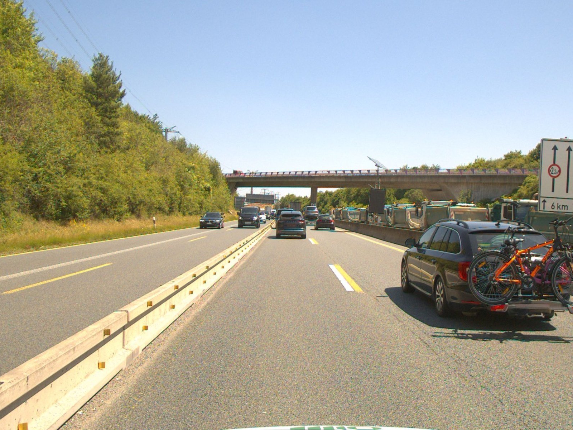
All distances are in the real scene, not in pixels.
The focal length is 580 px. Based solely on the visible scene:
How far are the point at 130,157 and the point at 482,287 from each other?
54639mm

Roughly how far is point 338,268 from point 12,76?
963 inches

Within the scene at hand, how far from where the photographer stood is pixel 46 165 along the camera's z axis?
30407 mm

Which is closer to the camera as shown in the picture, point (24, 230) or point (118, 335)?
point (118, 335)

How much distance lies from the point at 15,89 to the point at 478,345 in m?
31.6

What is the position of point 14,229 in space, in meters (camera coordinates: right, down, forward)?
(-11.57, 0.61, 24.98)

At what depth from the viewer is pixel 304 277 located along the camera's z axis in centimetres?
1383

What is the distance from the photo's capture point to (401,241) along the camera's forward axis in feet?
101

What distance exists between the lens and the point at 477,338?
715cm

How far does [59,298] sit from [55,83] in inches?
1416

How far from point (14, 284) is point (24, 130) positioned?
69.2ft

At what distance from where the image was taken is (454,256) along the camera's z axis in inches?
336

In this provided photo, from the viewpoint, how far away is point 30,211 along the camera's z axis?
29.5 m

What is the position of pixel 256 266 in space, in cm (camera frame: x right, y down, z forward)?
(-83, 139, 1624)

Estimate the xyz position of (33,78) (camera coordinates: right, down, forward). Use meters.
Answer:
(-16.26, -8.35, 37.69)

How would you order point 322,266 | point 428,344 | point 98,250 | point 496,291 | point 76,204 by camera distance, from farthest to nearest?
point 76,204, point 98,250, point 322,266, point 496,291, point 428,344

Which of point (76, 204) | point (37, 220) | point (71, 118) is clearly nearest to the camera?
point (37, 220)

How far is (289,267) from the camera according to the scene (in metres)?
16.3

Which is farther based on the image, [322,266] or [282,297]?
[322,266]

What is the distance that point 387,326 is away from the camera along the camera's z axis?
7.92m

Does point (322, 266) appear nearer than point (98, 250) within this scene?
Yes

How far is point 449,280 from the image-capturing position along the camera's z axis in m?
8.26

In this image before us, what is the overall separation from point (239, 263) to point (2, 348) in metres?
10.8
